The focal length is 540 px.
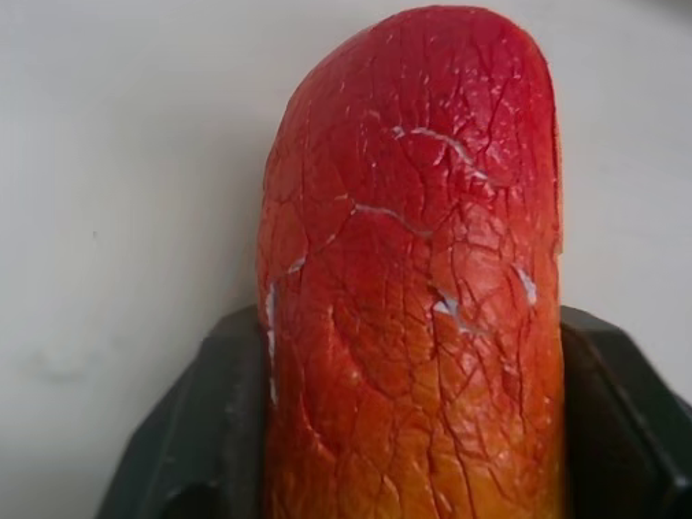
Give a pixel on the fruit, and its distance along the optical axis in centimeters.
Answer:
(417, 318), 6.7 centimeters

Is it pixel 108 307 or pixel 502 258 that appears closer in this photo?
pixel 502 258

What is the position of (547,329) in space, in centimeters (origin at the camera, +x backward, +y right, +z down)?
(-7.1, 2.6, 0.9)

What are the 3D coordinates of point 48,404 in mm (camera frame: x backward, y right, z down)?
(-100, -56, 28)

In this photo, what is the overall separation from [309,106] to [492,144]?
0.028 meters

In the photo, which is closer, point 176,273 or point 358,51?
point 358,51

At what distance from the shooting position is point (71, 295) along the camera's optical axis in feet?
0.348

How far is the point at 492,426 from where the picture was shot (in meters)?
0.064

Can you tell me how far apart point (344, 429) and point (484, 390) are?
0.018m

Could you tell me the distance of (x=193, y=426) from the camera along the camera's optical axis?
0.060 metres

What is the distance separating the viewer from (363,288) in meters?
0.070

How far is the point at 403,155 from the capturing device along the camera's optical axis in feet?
0.243

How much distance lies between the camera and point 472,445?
2.50 inches

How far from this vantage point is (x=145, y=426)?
0.064 metres

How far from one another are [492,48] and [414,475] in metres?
0.060

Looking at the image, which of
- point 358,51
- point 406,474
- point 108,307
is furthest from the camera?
point 108,307

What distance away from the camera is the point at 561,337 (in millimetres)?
78
